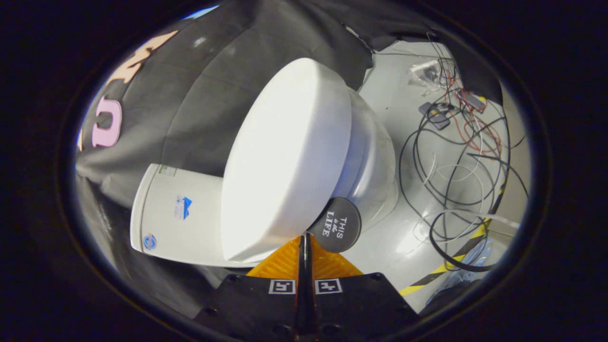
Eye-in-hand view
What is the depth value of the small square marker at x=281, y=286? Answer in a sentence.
Along the camera's viewing axis, the small square marker at x=281, y=286 is 57 mm out.
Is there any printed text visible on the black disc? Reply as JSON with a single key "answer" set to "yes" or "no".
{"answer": "yes"}
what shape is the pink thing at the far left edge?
It is shaped like a letter U or an upside-down n.
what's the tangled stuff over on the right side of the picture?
loose cables
